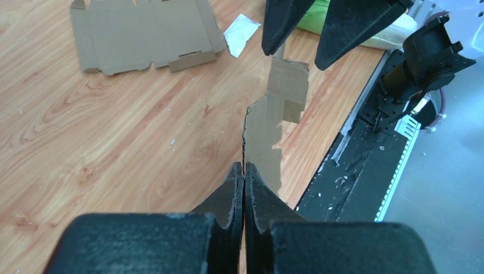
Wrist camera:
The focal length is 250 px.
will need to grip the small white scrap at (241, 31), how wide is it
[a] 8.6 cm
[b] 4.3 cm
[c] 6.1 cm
[b]
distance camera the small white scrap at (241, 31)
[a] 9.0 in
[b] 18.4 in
[b]
